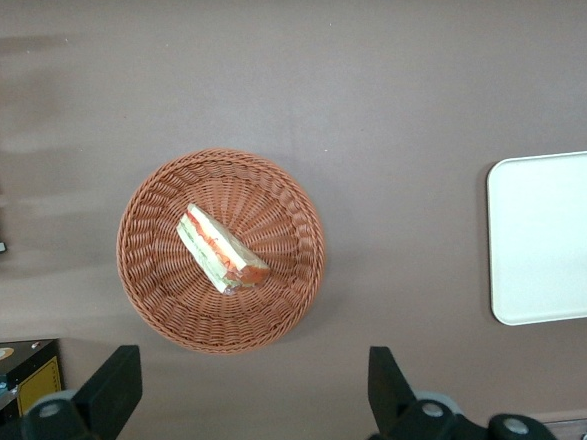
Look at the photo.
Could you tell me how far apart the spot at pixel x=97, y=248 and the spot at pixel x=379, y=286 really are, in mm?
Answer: My estimate is 443 mm.
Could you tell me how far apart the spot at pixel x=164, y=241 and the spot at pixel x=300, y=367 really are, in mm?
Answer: My estimate is 294 mm.
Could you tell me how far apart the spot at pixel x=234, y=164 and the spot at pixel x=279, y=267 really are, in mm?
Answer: My estimate is 169 mm.
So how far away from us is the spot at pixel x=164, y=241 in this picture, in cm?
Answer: 58.0 cm or so.
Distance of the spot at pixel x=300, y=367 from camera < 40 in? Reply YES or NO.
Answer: YES.
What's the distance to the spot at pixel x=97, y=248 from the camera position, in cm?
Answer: About 58.9 cm from the camera.
